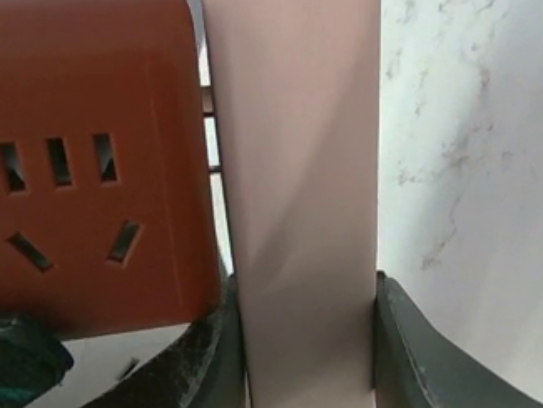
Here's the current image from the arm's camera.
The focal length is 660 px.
<question>What distance separates the spot at pixel (296,2) from the camera? Reply in plain English.</question>
<answer>Roughly 3.8 in.</answer>
<question>What's the camera's distance to the spot at pixel (94,99)? Reply in plain English.</question>
<answer>It's 3.7 in away.</answer>
<question>Estimate how far from the lens the spot at pixel (189,141) is. Reply in plain English.</question>
<answer>Approximately 3.9 in.</answer>
<question>the spot at pixel (298,241) or the spot at pixel (530,378) nearer to camera
Reply in plain English.</question>
<answer>The spot at pixel (298,241) sits closer.</answer>
<question>What's the distance between the spot at pixel (296,2) and the spot at pixel (530,378)? Reply in plain English.</question>
<answer>Close to 4.8 in.</answer>
<question>Looking at this photo, what's the depth of the spot at pixel (309,405)? Reply in plain English.</question>
<answer>Depth: 5.2 in.</answer>
